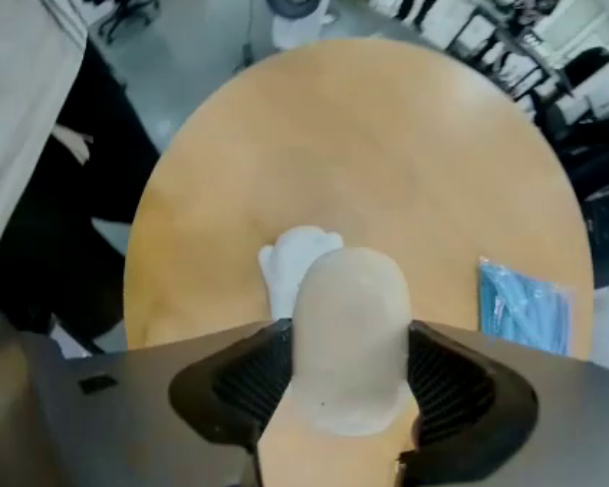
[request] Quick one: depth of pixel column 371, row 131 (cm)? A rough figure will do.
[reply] about 29 centimetres
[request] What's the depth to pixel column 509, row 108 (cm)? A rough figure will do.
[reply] about 30 centimetres
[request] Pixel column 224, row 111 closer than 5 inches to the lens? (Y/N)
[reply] N
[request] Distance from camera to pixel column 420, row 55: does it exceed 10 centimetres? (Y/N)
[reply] Y
